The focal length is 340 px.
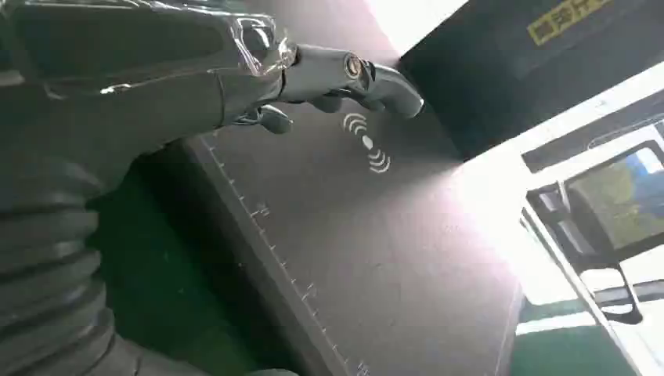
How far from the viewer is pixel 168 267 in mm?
153

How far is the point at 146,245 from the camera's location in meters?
0.150

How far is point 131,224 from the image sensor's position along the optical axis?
0.490ft

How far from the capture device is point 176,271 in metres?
0.154

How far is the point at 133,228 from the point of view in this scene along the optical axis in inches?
5.87

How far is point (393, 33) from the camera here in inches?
16.62

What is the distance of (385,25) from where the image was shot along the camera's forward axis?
0.417 meters
